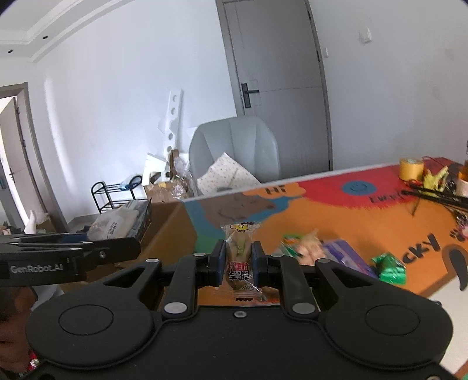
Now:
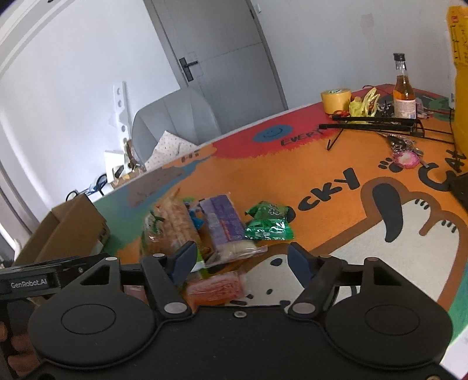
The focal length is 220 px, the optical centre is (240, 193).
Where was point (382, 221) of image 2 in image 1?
[456, 276]
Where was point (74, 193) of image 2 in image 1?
[101, 184]
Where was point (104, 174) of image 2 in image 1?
[140, 175]
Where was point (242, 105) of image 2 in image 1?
[291, 144]
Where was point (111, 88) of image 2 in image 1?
[167, 93]
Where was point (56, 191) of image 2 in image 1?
[85, 178]
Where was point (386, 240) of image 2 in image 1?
[460, 289]
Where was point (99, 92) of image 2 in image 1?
[154, 93]
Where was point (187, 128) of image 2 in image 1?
[246, 155]
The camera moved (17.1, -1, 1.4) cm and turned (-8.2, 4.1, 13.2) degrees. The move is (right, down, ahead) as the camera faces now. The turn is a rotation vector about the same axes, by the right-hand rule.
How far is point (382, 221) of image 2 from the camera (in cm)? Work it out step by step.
Match in image 1: (456, 276)
Lens distortion: too large to triangulate
Estimated depth ~ 20.2 cm
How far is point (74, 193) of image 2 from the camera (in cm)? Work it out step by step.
Match in image 1: (101, 184)
Lens distortion: too large to triangulate
Estimated depth ~ 197.5 cm
